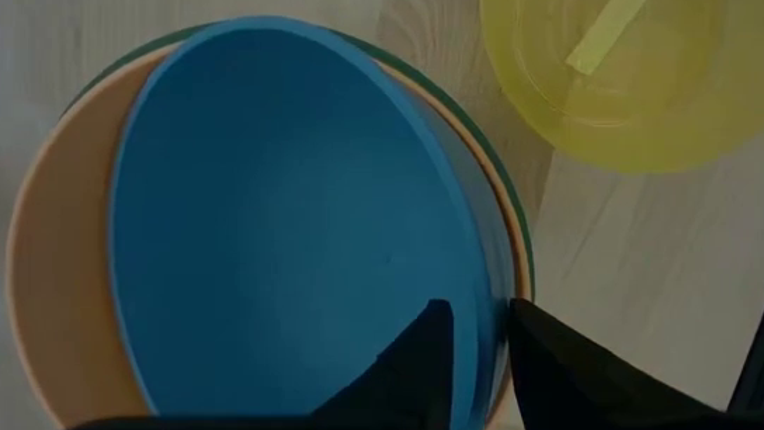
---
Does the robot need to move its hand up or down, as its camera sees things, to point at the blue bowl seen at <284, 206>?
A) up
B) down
A) up
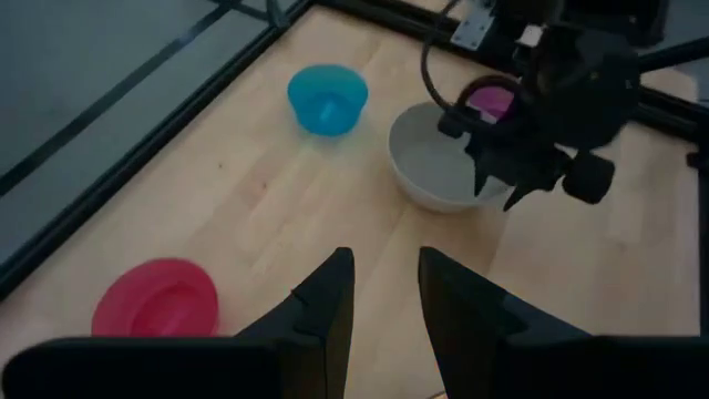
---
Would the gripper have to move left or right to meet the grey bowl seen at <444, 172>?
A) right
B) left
A) right
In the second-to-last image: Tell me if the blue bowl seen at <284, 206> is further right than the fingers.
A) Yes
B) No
B) No
